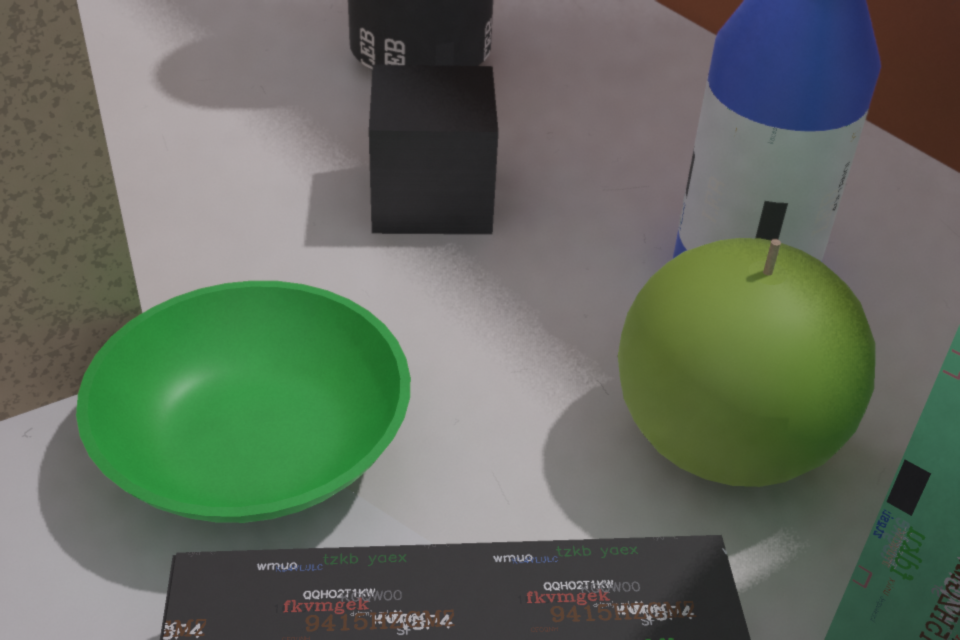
- Order pixel (497,536) and the cube at (432,149) by distance to the camera: which is closest?
- Pixel (497,536).
- Straight-line distance, pixel (497,536) to the bowl at (243,400)? Roughly is fine. Spell it out.
- Eighty-eight millimetres.
- How far back from the lens is the bowl at (243,400)? Roughly is fine. Spell it out.
- Three hundred forty-seven millimetres.
- Report the depth value at pixel (821,58). Roughly is fine. Spell it out.
- Three hundred thirty-one millimetres.
- Estimate the distance between the camera and pixel (36,313). Roughly is fine. Spell it out.
- Three hundred twenty-six millimetres.
